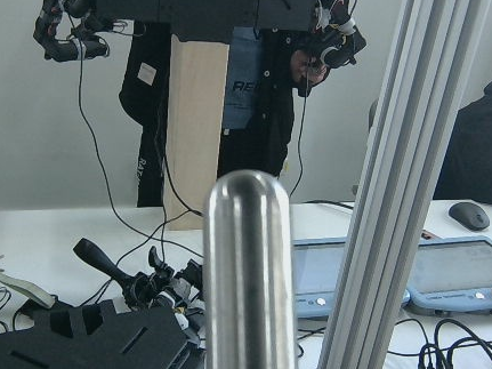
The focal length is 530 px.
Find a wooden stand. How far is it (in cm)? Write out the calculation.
Pixel: (199, 63)
Edge pixels: (191, 207), (200, 42)
Size in the image = √((200 − 191)² + (207 − 42)²) = 165 px
Real size ≈ 34.0 cm
Depth = focal length × real size / size in the image = 530 × 34.0 / 165 = 109.2 cm
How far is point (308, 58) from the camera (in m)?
1.260
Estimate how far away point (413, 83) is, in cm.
43.6
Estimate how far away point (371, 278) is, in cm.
50.9
